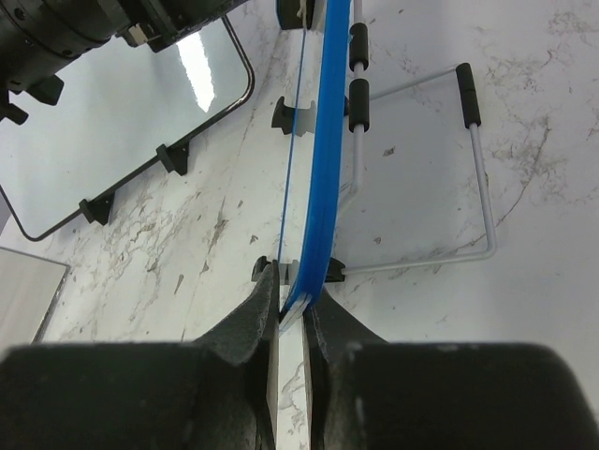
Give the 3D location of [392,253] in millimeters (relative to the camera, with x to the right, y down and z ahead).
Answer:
(67, 19, 257)

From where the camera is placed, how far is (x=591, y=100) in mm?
222

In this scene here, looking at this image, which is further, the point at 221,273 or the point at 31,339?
the point at 31,339

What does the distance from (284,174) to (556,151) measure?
0.208 metres

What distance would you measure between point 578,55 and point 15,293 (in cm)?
72.8

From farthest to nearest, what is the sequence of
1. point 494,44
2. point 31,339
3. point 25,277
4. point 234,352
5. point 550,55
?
point 25,277 → point 31,339 → point 494,44 → point 550,55 → point 234,352

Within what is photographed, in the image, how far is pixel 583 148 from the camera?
0.215 m

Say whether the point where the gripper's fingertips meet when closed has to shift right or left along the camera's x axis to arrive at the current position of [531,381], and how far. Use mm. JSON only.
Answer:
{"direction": "right", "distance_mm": 22}

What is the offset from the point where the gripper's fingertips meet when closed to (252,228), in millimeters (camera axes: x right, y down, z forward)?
(-40, -19, 190)

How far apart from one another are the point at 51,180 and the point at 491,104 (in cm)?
52.2

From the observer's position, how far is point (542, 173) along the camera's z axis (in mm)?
223

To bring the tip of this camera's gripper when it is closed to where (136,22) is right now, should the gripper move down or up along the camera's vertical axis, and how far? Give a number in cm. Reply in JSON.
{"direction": "up", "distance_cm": 13.5}

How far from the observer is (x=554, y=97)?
0.235 metres

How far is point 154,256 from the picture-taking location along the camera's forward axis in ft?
1.329

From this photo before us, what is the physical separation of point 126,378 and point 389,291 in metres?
0.233

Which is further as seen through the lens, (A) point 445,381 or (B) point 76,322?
(B) point 76,322

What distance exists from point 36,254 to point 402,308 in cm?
58.9

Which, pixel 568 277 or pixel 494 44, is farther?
pixel 494 44

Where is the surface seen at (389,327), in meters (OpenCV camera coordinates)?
(0.061, 0.067, 0.240)

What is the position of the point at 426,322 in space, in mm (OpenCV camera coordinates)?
(81, 60, 229)

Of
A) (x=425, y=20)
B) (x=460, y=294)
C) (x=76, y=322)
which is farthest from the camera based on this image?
(x=76, y=322)

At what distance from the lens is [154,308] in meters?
0.374

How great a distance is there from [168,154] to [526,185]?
0.343 metres

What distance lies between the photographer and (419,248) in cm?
24.8

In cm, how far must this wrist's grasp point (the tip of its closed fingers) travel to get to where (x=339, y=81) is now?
8.6

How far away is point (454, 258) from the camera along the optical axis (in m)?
0.231

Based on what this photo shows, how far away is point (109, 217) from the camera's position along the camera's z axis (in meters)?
0.488
